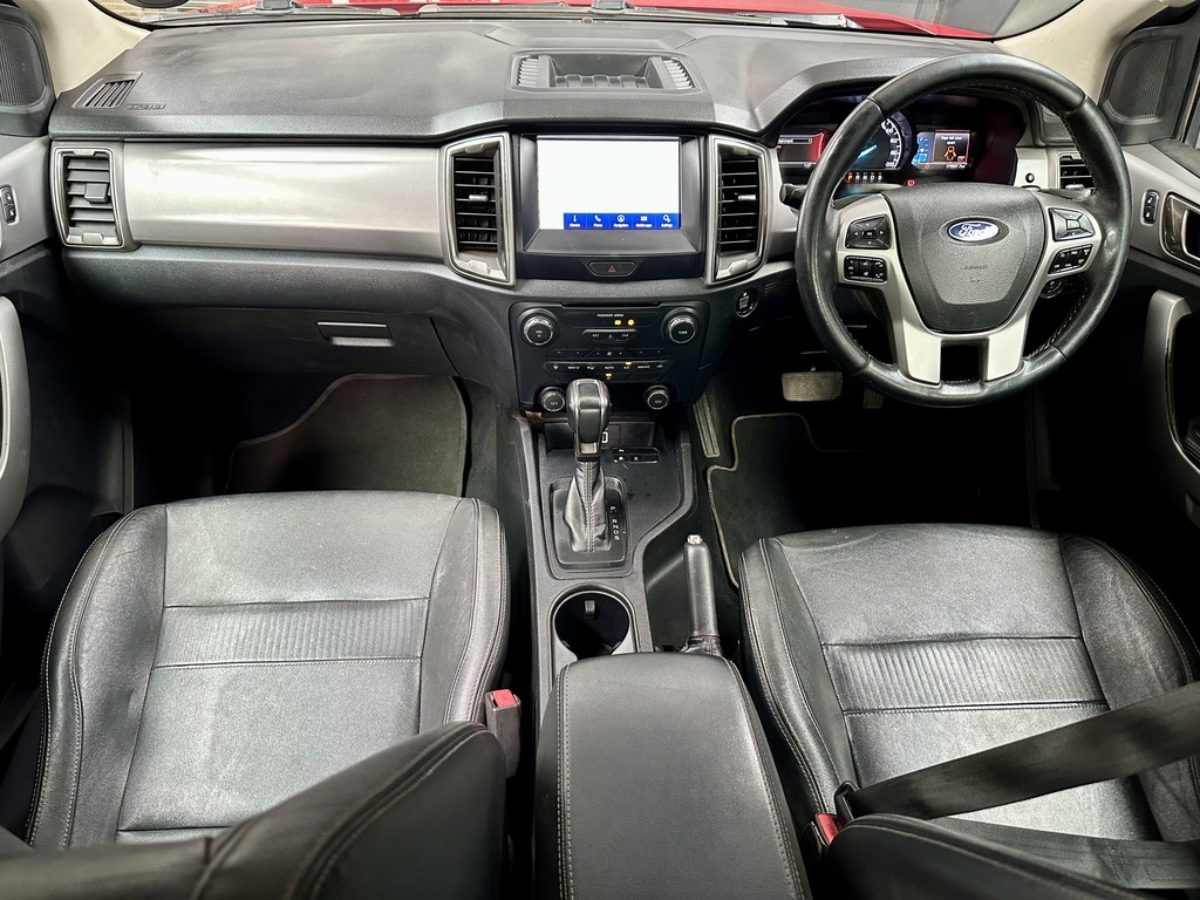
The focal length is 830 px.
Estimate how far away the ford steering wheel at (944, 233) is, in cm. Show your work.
Edges: (966, 53), (966, 406)
Actual size ~ 40.5 cm
Apparent size = 406 - 53 = 353 px
Depth = focal length * actual size / apparent size = 830 * 40.5 / 353 = 95.2 cm
